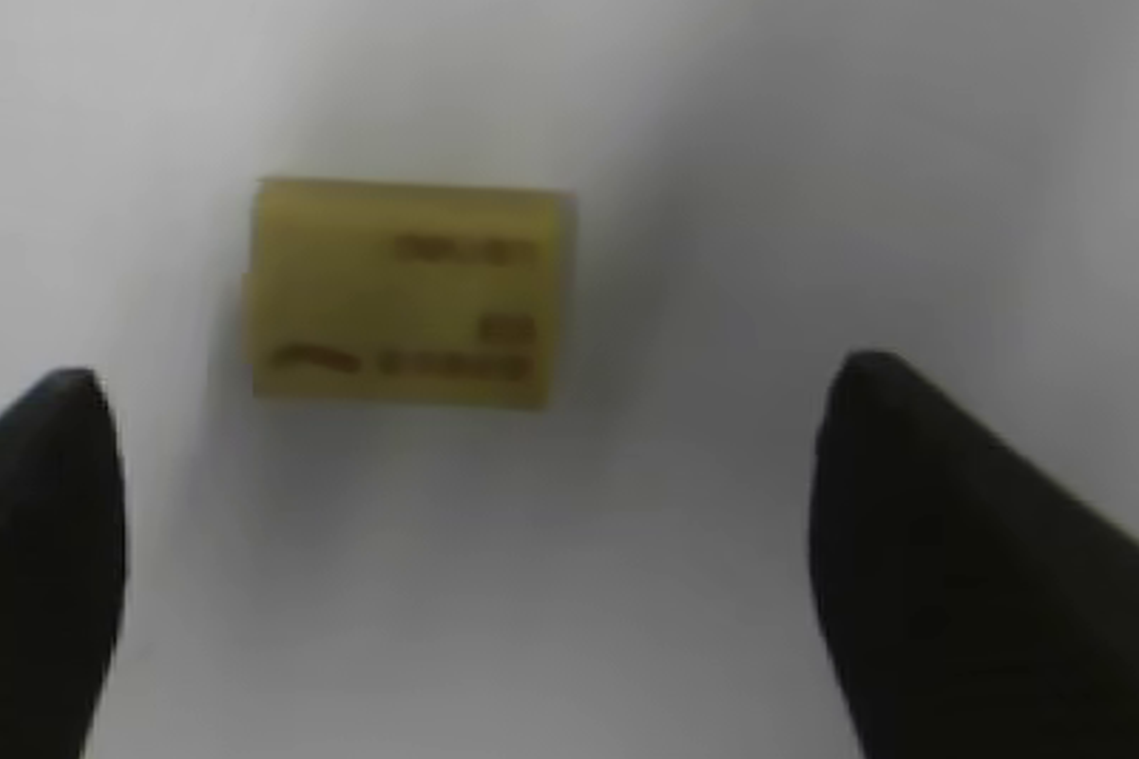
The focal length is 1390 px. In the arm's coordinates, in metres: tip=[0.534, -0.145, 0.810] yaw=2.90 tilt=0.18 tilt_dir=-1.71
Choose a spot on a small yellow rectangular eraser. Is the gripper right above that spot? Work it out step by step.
Small yellow rectangular eraser: at (407, 291)
Spot straight below the gripper: (472, 368)
Error right in the picture ≈ -0.006 m
Error up in the picture ≈ 0.009 m
Picture right, in the arm's axes = (cos(yaw), sin(yaw)) = (cos(2.90), sin(2.90)) = (-0.971, 0.239)
Picture up, in the arm's axes = (-sin(yaw), cos(yaw)) = (-0.239, -0.971)
Move = error right × picture right + error up × picture up = -0.006 × (-0.971, 0.239) + 0.009 × (-0.239, -0.971) = (0.004, -0.010) m
Target = tip + move = (0.534, -0.145) + (0.004, -0.010) = (0.538, -0.155) m
Length of the move = √(0.004² + (-0.010)²) = 0.011 m
Lined up (within 0.02 m)? 0.011 < 0.02, so yes
